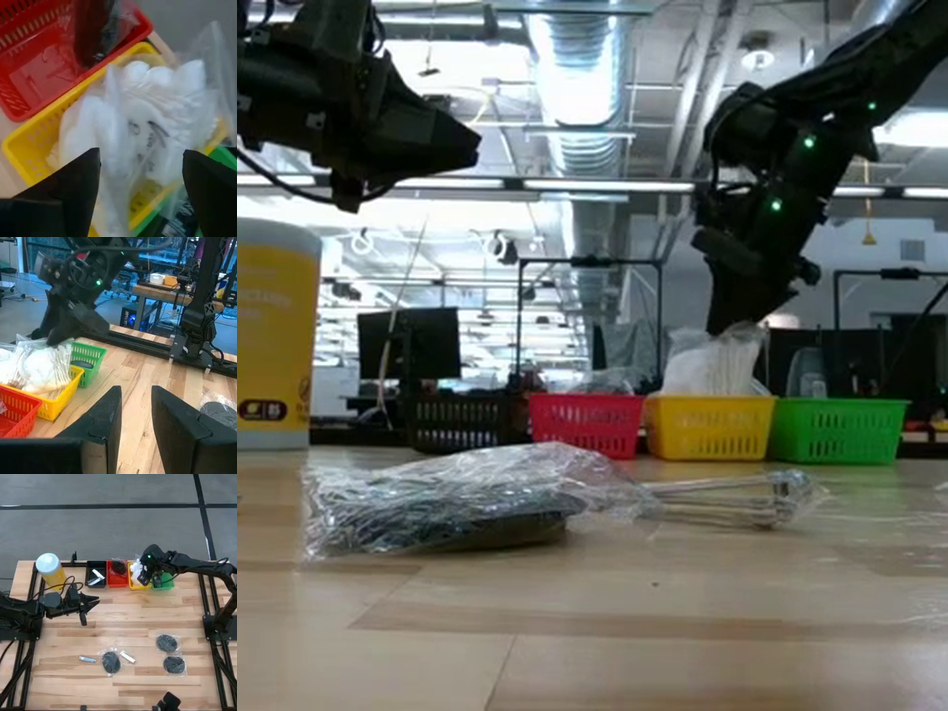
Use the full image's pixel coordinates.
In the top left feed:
remaining TCP advance to the white sachet at (140, 122)? In cm, please.
approx. 4.3 cm

left or right to line up w/ the yellow tray at (35, 148)?
left

how much further does the gripper need to advance to be level with the yellow tray at (35, 148)
In cm, please.
approx. 6.9 cm

Vertically, in the tool's frame, how far is it from the tool tip's line to the white sachet at (140, 122)? In cm, please.
up by 0.2 cm

